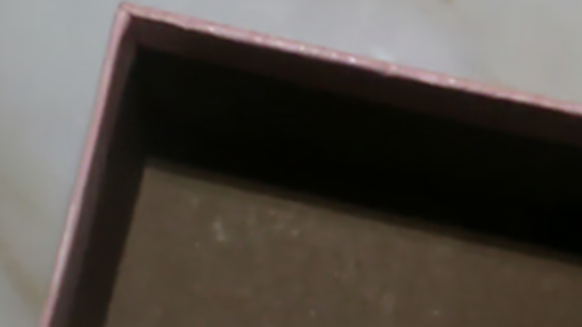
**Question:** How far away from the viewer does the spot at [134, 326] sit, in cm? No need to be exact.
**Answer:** 23 centimetres.

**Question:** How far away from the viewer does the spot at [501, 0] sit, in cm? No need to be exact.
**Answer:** 26 centimetres.

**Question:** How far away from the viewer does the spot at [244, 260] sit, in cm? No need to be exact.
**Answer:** 24 centimetres.

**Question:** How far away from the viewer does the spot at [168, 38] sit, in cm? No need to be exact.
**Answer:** 18 centimetres.

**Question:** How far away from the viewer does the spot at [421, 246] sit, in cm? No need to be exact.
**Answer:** 24 centimetres.

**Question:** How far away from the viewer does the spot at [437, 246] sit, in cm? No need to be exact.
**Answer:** 24 centimetres.

